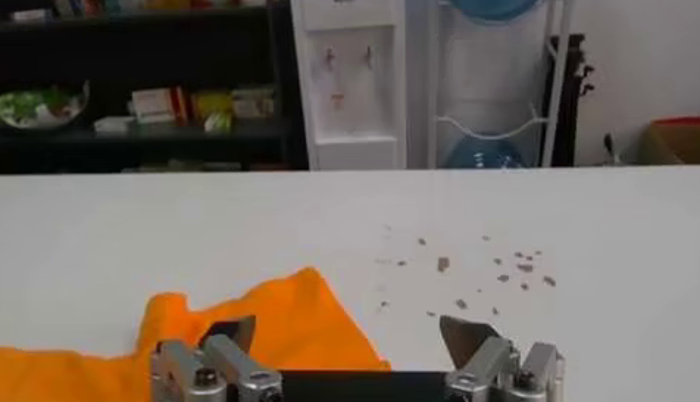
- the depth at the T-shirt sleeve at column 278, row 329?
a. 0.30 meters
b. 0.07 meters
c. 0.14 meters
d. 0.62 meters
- a
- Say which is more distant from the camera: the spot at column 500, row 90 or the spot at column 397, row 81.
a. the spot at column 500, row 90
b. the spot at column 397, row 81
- a
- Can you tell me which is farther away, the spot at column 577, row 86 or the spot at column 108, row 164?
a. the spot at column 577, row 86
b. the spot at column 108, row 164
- b
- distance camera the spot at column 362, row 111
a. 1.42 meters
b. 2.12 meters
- a
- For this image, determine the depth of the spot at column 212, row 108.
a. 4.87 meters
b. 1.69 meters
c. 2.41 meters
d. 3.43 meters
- b
